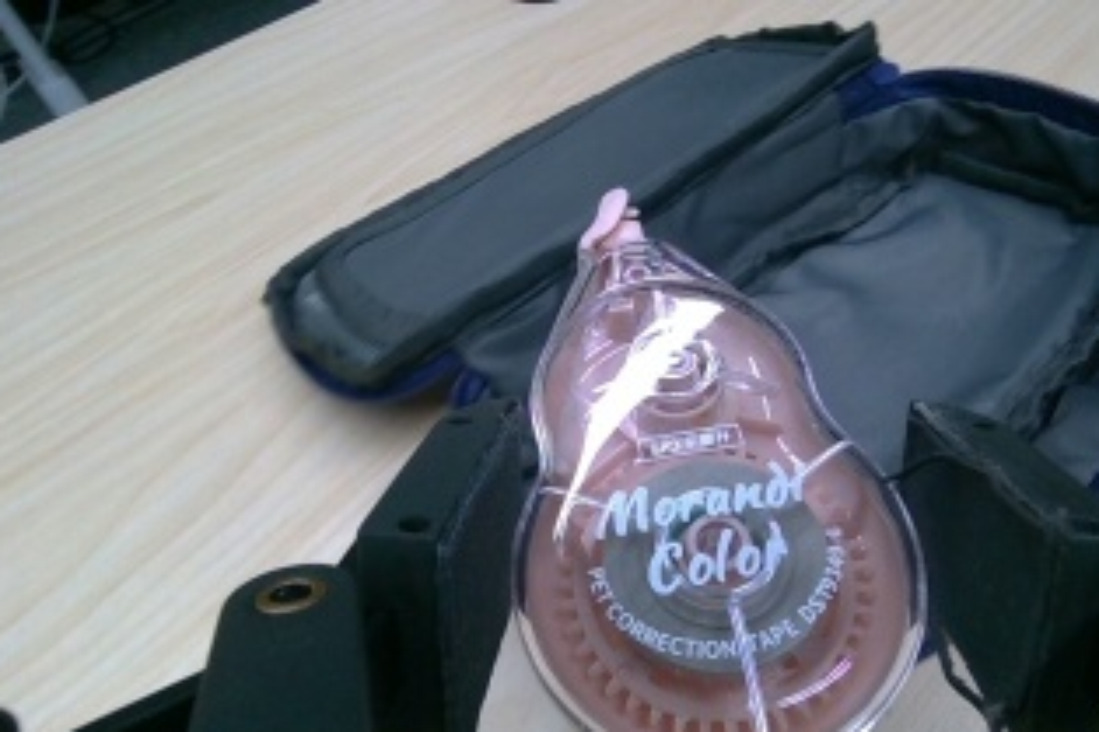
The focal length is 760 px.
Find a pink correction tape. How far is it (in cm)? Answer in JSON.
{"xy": [719, 579], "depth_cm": 8.7}
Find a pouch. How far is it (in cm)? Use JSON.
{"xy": [943, 211], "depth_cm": 26.7}
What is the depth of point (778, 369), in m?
0.10
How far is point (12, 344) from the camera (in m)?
0.27
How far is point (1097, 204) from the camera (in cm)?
25.0
